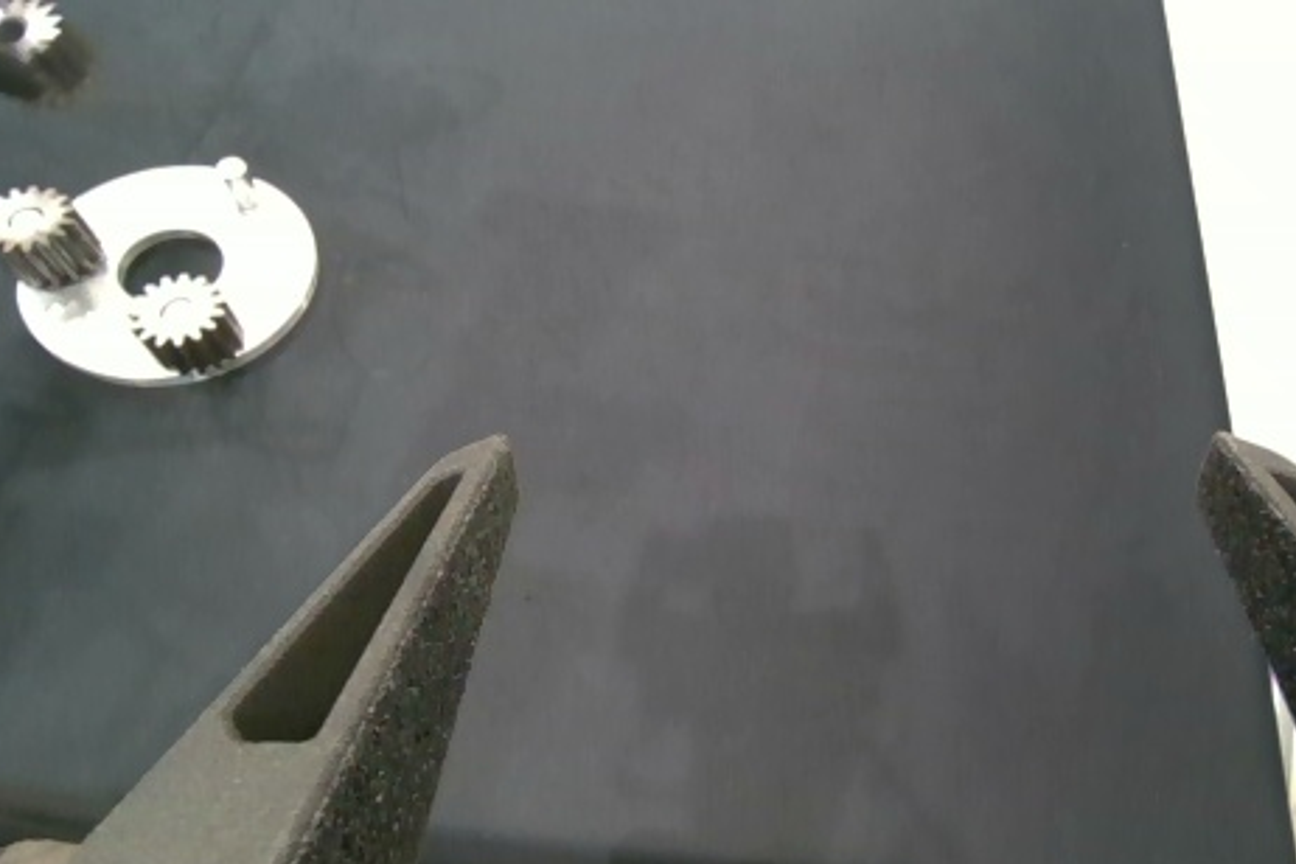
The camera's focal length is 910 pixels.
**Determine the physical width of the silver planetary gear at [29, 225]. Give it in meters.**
My estimate is 0.037 meters.

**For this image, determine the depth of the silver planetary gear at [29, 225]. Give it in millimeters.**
It's about 420 millimeters away.

